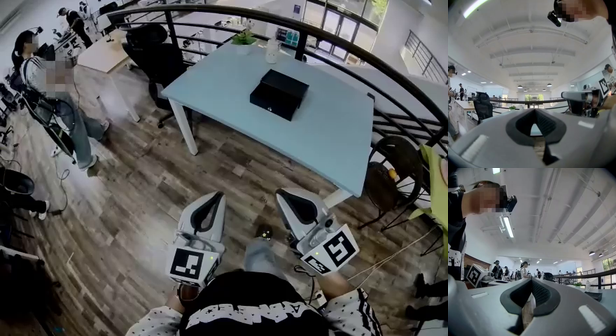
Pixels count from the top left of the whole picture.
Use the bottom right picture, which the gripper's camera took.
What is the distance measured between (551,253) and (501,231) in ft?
11.678

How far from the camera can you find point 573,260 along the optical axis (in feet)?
12.692

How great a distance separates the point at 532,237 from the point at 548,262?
3.135 m

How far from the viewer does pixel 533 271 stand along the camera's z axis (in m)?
4.956

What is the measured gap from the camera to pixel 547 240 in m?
3.859

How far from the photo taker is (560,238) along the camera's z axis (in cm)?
363.8

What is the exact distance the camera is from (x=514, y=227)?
105.63 inches

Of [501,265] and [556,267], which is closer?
[501,265]

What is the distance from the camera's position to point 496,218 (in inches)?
73.97

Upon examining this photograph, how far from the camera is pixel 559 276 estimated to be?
1694mm

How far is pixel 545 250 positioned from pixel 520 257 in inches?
75.45

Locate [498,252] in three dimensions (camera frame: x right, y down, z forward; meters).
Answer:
(-2.576, 0.029, 3.359)

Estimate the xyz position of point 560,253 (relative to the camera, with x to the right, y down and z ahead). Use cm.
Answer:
(237.2, 8.8, 375.0)

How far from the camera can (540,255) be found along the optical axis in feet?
11.667

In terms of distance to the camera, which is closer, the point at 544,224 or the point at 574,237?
the point at 544,224

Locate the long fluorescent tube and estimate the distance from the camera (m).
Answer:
[508,227], 1.942 m

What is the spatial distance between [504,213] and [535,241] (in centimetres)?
265.7

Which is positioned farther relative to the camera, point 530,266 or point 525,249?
point 530,266
